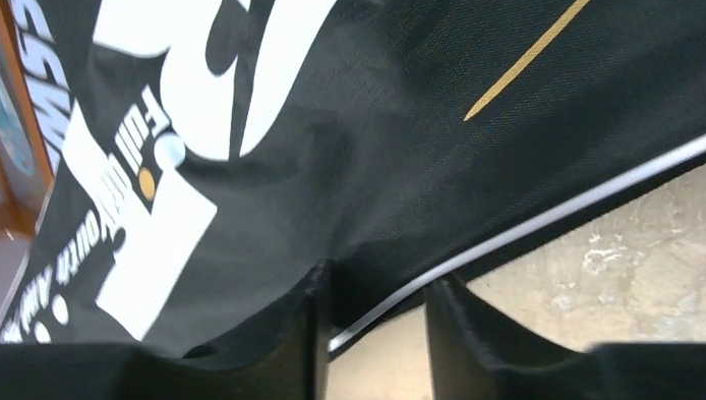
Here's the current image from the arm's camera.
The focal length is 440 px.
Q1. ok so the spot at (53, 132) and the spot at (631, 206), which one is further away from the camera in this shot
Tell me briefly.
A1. The more distant is the spot at (53, 132).

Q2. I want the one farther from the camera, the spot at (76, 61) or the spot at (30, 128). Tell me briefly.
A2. My answer is the spot at (30, 128).

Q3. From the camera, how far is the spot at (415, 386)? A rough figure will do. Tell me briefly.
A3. I'd estimate 299mm.

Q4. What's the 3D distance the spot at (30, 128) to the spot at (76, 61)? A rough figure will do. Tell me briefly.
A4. Estimated: 154mm.

